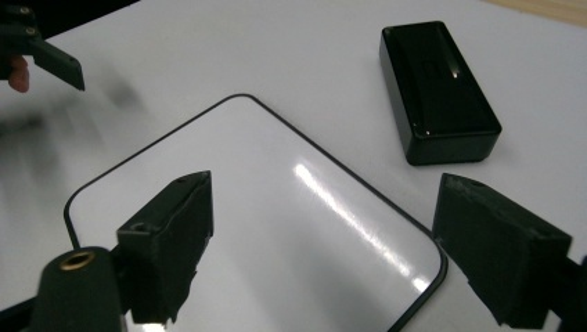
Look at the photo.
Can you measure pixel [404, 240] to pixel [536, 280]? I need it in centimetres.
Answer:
9.9 cm
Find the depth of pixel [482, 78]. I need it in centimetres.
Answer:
23.0 cm
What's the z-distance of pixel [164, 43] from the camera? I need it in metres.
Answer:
0.344 m
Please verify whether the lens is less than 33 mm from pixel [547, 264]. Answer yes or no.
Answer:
no
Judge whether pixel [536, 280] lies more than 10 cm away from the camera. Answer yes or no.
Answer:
no
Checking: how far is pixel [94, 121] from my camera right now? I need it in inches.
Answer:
10.8 in
